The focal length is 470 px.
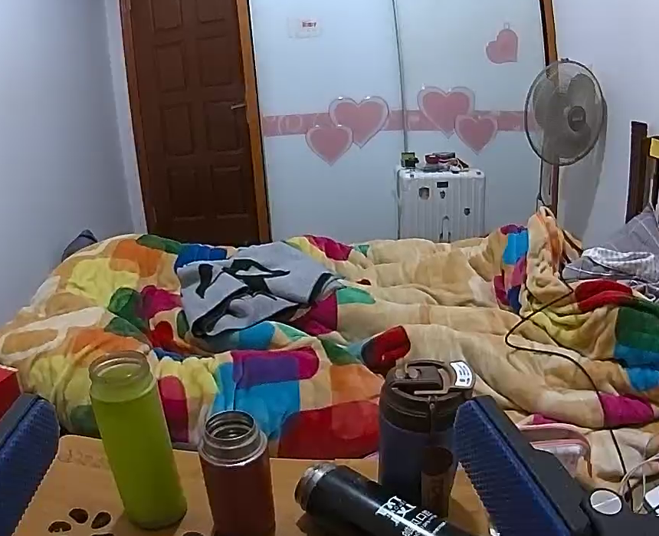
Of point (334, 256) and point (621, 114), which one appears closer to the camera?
point (334, 256)

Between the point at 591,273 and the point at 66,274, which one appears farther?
the point at 66,274

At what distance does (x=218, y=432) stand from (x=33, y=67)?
2226mm

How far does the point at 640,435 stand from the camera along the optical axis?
2.104 feet

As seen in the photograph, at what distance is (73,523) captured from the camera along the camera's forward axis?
15.20 inches

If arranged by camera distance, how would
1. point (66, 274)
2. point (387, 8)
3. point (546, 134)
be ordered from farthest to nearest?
point (387, 8)
point (546, 134)
point (66, 274)

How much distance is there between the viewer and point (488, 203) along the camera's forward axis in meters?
2.30

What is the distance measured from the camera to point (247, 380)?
71.9 centimetres

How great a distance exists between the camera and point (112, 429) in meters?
0.35

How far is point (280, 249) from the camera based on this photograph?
1.17 metres

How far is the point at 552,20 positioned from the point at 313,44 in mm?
1230

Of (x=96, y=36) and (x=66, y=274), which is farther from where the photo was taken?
(x=96, y=36)

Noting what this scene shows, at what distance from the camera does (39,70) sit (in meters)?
1.85

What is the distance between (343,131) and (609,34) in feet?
4.41

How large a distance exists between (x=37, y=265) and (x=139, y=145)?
123.4 centimetres

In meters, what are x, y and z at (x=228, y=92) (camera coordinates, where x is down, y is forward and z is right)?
(-1.072, 2.705, -0.588)

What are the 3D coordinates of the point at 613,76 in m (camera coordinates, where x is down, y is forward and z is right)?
(-0.752, 1.556, 1.180)

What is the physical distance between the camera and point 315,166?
2.31 m

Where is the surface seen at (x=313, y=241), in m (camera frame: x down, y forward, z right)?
(-0.074, 1.358, -0.045)

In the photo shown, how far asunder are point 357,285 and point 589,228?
1.46 m

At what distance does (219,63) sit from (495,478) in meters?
2.94

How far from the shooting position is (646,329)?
0.69 meters

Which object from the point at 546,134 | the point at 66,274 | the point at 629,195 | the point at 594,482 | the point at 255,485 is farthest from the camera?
the point at 546,134
